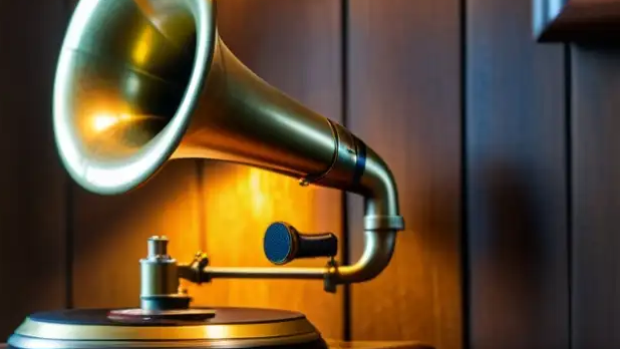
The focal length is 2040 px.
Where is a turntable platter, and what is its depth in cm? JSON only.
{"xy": [167, 332], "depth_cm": 173.9}
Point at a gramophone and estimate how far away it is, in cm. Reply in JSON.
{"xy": [167, 347], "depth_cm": 173.2}
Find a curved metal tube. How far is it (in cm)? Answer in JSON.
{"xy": [373, 230], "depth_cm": 198.4}
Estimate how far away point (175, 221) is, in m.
2.192
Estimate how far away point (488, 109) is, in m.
2.037
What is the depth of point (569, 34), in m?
1.973
